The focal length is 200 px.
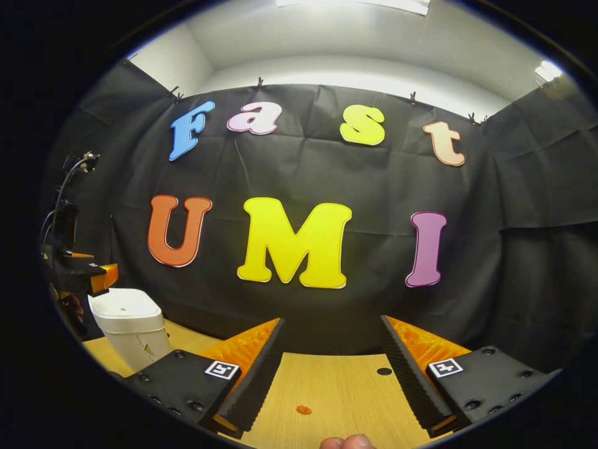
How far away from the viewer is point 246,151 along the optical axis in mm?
728

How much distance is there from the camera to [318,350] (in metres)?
0.614

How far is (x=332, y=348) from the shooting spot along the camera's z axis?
1.997 feet

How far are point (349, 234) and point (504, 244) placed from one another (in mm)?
704

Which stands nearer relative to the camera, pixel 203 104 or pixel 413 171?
pixel 413 171

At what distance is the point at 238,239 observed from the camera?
2.158ft

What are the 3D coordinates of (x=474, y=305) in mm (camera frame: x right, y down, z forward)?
(699, 385, 509)

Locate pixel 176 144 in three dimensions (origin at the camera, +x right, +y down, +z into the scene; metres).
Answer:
(-0.617, -0.433, 0.762)

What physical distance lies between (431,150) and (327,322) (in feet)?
2.913

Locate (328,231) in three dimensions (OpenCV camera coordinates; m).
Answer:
(0.094, 0.024, 0.626)

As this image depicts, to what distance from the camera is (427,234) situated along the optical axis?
58.1cm

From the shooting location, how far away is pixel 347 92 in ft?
2.525

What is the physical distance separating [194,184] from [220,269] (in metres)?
0.388

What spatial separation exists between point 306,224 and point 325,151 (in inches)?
12.88

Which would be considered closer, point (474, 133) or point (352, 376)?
point (352, 376)

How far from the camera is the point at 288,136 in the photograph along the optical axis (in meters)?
0.734

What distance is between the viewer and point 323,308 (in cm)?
59.8

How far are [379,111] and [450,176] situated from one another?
0.472 m

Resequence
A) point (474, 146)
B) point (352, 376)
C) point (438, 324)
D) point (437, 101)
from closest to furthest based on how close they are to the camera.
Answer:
point (352, 376)
point (438, 324)
point (474, 146)
point (437, 101)

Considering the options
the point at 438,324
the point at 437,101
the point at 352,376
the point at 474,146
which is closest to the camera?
the point at 352,376

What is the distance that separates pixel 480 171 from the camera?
0.601 m

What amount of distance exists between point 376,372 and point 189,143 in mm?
1294

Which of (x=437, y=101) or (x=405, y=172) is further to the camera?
(x=437, y=101)
